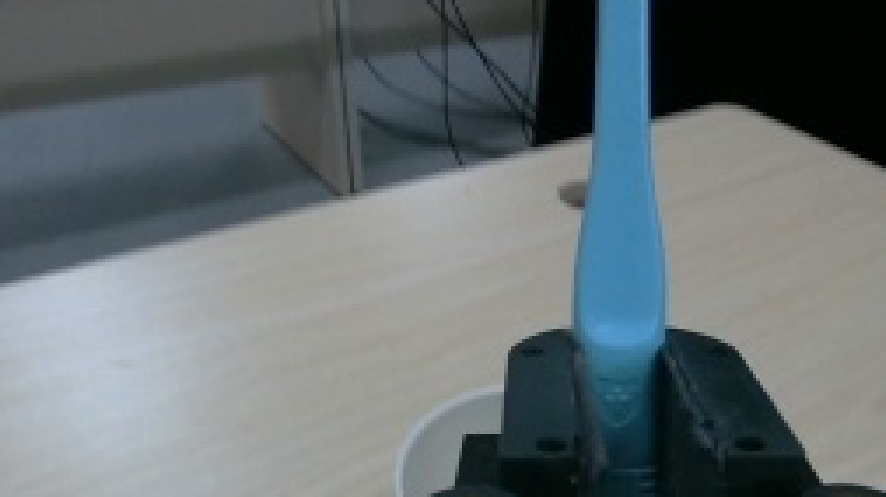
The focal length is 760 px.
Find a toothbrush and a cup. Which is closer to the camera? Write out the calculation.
Toothbrush: at (621, 246), depth ≈ 9.0 cm
Cup: at (467, 414), depth ≈ 23.8 cm
Comparison: 9.0 < 23.8
Closer: toothbrush
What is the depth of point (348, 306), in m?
0.424
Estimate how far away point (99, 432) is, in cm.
33.6
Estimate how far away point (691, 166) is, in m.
0.601
